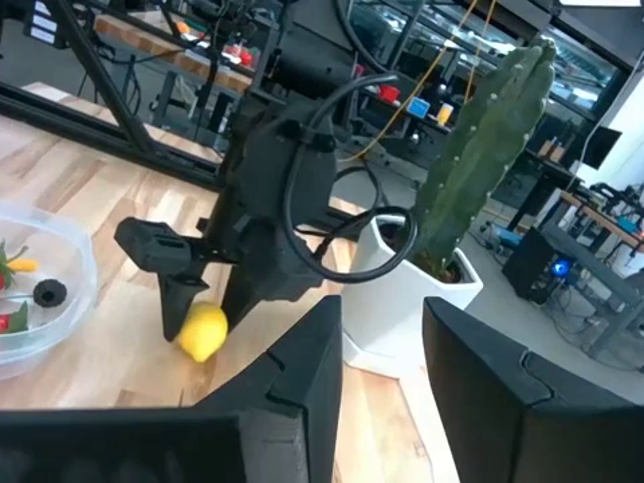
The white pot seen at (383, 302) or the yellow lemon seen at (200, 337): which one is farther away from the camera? The white pot is farther.
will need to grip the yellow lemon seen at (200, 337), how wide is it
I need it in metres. About 0.035 metres, judging by the image.
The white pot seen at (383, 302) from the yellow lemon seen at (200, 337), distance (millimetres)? Around 180 millimetres.
